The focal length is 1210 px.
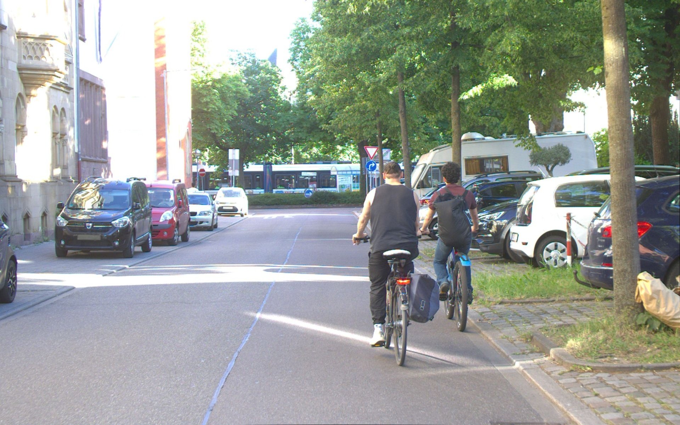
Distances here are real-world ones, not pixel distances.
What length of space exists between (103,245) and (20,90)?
560 centimetres

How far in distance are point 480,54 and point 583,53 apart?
82.3 inches

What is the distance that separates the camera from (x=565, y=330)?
12.0m

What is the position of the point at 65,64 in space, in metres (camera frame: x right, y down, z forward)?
(-7.04, -3.70, 31.42)

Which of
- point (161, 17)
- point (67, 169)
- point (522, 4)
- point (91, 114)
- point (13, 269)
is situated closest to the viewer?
point (13, 269)

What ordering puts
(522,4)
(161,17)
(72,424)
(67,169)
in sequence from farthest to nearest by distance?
1. (161,17)
2. (67,169)
3. (522,4)
4. (72,424)

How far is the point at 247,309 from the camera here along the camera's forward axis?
14.7m

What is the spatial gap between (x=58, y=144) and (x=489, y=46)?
47.1 feet

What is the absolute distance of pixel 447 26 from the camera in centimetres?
2312

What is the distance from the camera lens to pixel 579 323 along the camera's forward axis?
41.5 feet

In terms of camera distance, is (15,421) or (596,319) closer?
(15,421)

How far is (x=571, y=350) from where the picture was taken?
10486 millimetres

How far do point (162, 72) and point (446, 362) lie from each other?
5267 cm

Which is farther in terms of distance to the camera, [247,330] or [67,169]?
[67,169]

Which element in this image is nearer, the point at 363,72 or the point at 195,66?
the point at 363,72

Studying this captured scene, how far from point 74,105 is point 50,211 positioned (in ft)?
18.7

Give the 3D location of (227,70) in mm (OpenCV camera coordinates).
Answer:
(-6583, -8171, 72503)

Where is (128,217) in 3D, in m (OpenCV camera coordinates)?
(-4.61, 0.22, 26.74)

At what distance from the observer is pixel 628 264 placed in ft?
34.7

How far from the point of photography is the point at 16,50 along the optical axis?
1157 inches

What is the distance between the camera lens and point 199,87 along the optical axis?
70292mm

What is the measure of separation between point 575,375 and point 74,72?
81.5ft

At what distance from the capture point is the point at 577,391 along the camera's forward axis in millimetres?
8932
